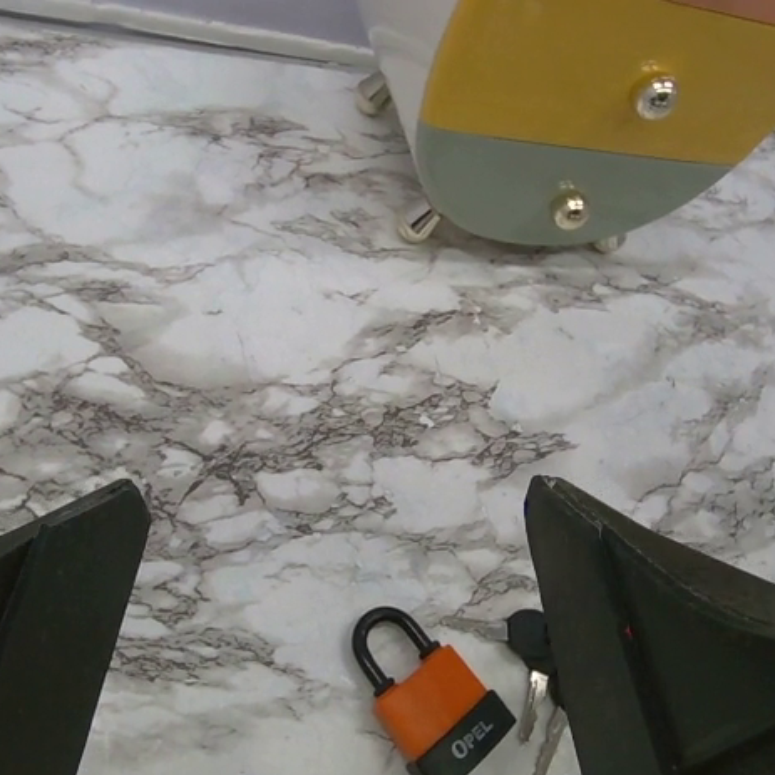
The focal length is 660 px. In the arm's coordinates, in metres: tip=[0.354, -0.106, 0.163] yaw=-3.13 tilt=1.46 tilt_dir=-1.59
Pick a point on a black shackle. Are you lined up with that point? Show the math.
Black shackle: at (380, 615)
Going straight down, the gripper lands at: (243, 647)
Gap right in the picture ≈ 0.057 m
Gap up in the picture ≈ 0.015 m
Picture right, in the arm's axes = (cos(yaw), sin(yaw)) = (cos(-3.13), sin(-3.13)) = (-1.000, -0.012)
Picture up, in the arm's axes = (-sin(yaw), cos(yaw)) = (0.012, -1.000)
Move = gap right × picture right + gap up × picture up = 0.057 × (-1.000, -0.012) + 0.015 × (0.012, -1.000) = (-0.057, -0.016) m
Goal = tip + move = (0.354, -0.106) + (-0.057, -0.016) = (0.297, -0.122) m
Distance to move = √((-0.057)² + (-0.016)²) = 0.059 m
Lined up (within 0.02 m)? 0.059 ≥ 0.02, so no
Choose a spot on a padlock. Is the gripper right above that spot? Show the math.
Padlock: at (439, 715)
Going straight down, the gripper lands at: (243, 647)
Gap right in the picture ≈ 0.077 m
Gap up in the picture ≈ -0.026 m
Picture right, in the arm's axes = (cos(yaw), sin(yaw)) = (cos(-3.13), sin(-3.13)) = (-1.000, -0.012)
Picture up, in the arm's axes = (-sin(yaw), cos(yaw)) = (0.012, -1.000)
Move = gap right × picture right + gap up × picture up = 0.077 × (-1.000, -0.012) + (-0.026) × (0.012, -1.000) = (-0.077, 0.025) m
Goal = tip + move = (0.354, -0.106) + (-0.077, 0.025) = (0.277, -0.081) m
Distance to move = √((-0.077)² + 0.025²) = 0.081 m
Lined up (within 0.02 m)? 0.081 ≥ 0.02, so no
